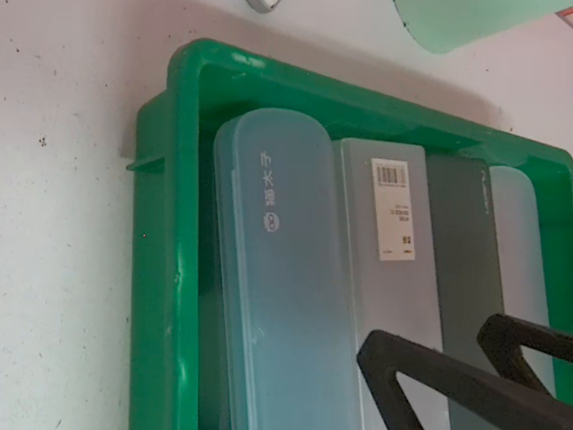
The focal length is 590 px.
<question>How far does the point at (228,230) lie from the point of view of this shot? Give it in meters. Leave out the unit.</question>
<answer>0.297</answer>
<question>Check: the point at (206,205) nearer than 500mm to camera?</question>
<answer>Yes</answer>
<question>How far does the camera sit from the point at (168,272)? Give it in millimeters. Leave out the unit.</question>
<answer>254</answer>
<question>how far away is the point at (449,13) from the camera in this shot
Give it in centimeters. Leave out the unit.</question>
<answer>48.5</answer>
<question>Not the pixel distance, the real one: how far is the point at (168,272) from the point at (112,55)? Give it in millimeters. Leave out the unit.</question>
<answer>121</answer>
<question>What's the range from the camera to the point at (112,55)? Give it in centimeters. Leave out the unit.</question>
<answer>30.2</answer>
